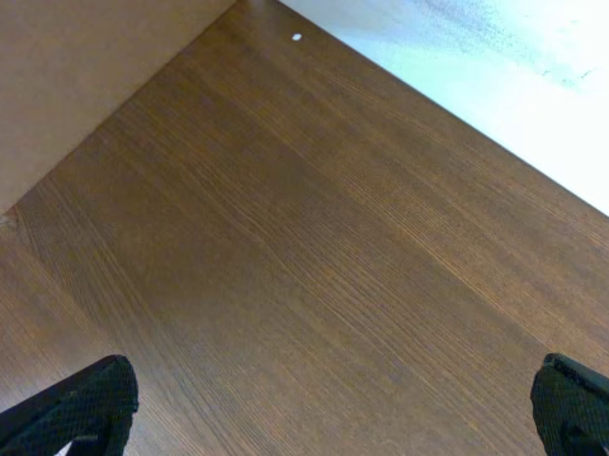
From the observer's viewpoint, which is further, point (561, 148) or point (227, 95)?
point (227, 95)

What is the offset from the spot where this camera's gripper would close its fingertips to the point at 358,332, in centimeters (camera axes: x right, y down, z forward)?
(4.5, 6.9, 30.6)

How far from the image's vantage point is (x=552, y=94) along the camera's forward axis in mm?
330

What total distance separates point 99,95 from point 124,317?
26.0 centimetres

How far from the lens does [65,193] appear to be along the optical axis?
50.7 cm

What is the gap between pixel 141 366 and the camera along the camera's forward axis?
1.401 ft

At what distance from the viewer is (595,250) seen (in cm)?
38.6

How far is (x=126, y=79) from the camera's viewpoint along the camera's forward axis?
515mm

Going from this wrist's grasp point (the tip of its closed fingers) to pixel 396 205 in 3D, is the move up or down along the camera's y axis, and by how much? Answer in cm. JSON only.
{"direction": "up", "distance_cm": 5.8}

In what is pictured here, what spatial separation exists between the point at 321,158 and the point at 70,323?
12.61 inches

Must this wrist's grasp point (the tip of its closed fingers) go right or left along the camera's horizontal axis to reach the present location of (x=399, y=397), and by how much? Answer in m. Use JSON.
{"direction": "right", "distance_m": 0.080}

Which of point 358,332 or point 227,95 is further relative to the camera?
point 227,95

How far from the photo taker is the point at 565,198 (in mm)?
407

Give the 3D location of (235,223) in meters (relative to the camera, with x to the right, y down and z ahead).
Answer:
(-0.074, -0.005, 0.459)

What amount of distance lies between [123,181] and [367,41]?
0.33 m

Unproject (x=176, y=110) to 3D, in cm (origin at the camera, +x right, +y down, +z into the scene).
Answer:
(-15.4, -14.3, 51.9)

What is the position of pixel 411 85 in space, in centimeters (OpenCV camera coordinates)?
(12.7, -16.9, 47.7)

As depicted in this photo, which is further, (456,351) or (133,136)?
(133,136)

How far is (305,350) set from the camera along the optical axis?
1.327ft

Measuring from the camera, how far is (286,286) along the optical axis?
428 mm

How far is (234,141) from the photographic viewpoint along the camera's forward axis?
0.49m

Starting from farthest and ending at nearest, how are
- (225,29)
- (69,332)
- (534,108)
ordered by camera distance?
(225,29)
(69,332)
(534,108)

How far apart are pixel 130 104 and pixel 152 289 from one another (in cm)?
24.1

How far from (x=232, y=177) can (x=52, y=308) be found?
0.24 metres

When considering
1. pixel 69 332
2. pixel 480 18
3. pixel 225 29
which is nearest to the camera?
pixel 480 18

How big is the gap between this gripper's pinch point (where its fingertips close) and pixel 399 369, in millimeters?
317

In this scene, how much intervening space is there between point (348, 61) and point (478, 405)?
408 millimetres
